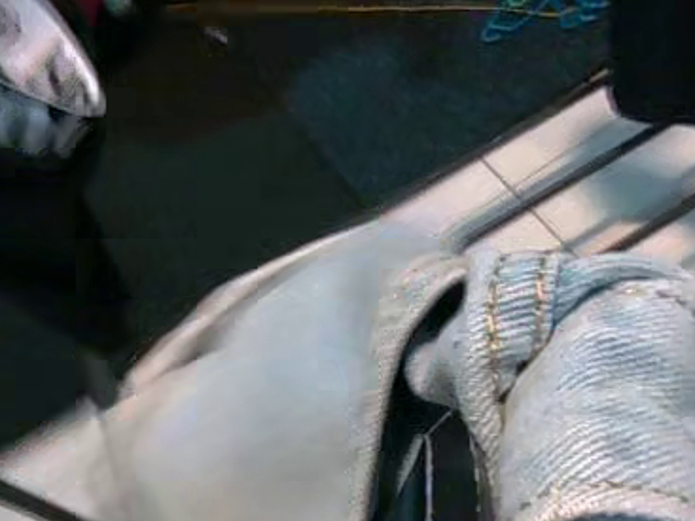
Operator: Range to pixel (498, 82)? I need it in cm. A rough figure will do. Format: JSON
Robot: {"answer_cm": 115}
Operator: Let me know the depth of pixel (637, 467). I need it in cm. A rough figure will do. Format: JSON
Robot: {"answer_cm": 7}
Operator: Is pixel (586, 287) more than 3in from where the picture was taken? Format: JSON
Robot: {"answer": true}
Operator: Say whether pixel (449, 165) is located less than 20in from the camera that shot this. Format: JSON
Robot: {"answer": false}
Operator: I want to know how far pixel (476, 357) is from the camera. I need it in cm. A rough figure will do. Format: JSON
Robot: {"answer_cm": 10}
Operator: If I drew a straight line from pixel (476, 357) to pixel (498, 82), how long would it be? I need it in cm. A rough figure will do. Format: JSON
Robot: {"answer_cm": 110}
